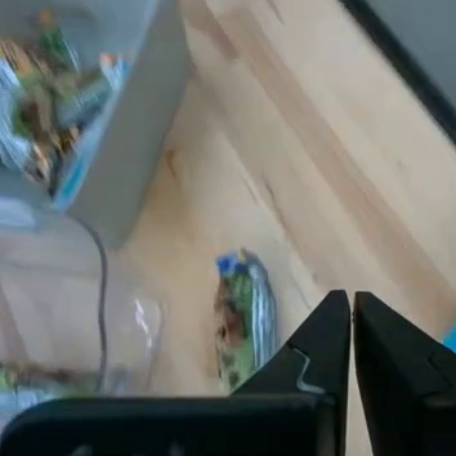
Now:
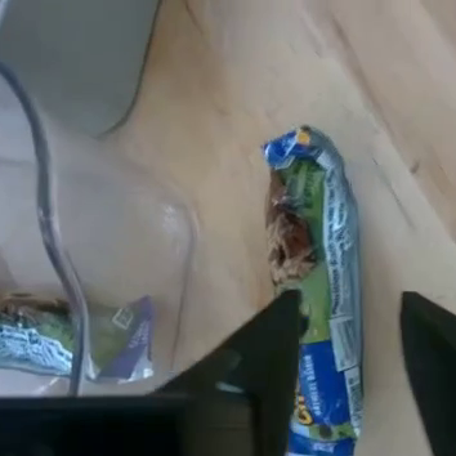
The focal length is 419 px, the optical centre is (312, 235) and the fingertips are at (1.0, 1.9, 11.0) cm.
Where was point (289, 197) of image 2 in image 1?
[230, 295]
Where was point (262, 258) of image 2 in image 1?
[210, 335]
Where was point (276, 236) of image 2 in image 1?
[221, 319]
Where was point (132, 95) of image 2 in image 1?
[132, 224]
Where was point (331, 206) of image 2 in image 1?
[257, 301]
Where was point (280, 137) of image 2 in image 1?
[227, 256]
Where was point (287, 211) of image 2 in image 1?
[229, 304]
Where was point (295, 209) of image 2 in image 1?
[234, 303]
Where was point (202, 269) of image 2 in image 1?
[167, 343]
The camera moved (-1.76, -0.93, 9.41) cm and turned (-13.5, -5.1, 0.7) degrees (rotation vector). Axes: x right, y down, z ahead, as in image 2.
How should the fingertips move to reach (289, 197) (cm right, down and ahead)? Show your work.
In image 1: (230, 295)
Lens distortion: small
Corrected for the turn = (230, 295) rotated by (13.5, 5.1, -0.7) degrees = (269, 196)
Parallax in x = 269 - 289 = -20 px
Pixels from centre = 269 - 312 = -43 px
Depth = (focal length · move right - pixels from centre · move ahead) / parallax = (419 · (-1.76) - (-43) · 9.41) / (-20) = (-737.44 - (-404.63)) / (-20) = -332.81 / (-20) = 16.6 cm
Right of the camera = (x - centre x) · depth / focal length = (289 - 312) · 16.6 / 419 = -0.9 cm
Down from the camera = (y - centre y) · depth / focal length = (197 - 235) · 16.6 / 419 = -1.5 cm
From the fingertips = (right, down, depth) - fingertips = (-0.9, -1.5, 16.6) - (1.0, 1.9, 11.0) = (-1.9, -3.4, 5.6) cm
Between the fingers? no
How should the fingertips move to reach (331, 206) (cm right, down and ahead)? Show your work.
In image 1: (257, 301)
Lens distortion: small
Corrected for the turn = (257, 301) rotated by (13.5, 5.1, -0.7) degrees = (295, 202)
Parallax in x = 295 - 331 = -36 px
Pixels from centre = 295 - 312 = -17 px
Depth = (focal length · move right - pixels from centre · move ahead) / parallax = (419 · (-1.76) - (-17) · 9.41) / (-36) = (-737.44 - (-159.97)) / (-36) = -577.47 / (-36) = 16.0 cm
Right of the camera = (x - centre x) · depth / focal length = (331 - 312) · 16.0 / 419 = 0.7 cm
Down from the camera = (y - centre y) · depth / focal length = (206 - 235) · 16.0 / 419 = -1.1 cm
From the fingertips = (right, down, depth) - fingertips = (0.7, -1.1, 16.0) - (1.0, 1.9, 11.0) = (-0.3, -3.0, 5.0) cm
Between the fingers? no
